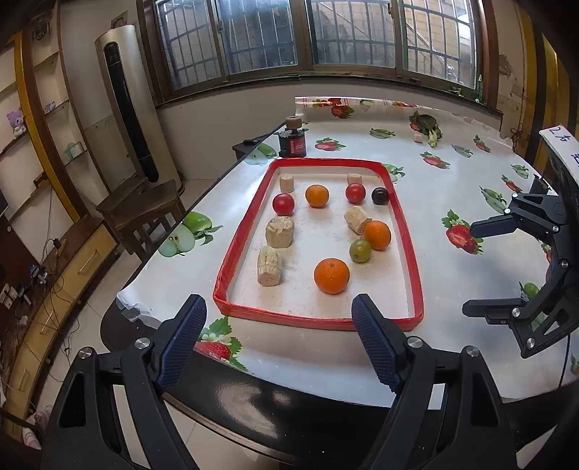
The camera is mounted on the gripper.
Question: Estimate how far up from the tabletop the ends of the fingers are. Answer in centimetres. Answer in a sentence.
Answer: The drop is 8.8 cm.

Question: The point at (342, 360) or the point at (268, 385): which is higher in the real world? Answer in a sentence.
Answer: The point at (268, 385) is higher.

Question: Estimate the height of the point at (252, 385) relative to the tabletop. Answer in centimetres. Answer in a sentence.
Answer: Its height is 2.4 cm.

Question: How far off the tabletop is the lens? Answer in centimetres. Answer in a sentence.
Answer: The camera is at 20.4 cm.

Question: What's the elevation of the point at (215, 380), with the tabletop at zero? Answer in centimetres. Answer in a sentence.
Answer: It's 1.8 cm up.

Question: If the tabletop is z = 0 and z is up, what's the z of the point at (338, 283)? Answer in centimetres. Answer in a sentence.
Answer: It's 2.2 cm up.

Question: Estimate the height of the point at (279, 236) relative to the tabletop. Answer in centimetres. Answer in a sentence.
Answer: It's 1.9 cm up.

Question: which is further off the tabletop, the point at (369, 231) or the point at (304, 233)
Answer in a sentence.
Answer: The point at (369, 231) is higher.

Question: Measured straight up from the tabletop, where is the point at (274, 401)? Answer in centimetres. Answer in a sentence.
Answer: It's 2.2 cm up.

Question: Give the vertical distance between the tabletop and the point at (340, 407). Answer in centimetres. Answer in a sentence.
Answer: It's 2.5 cm up.

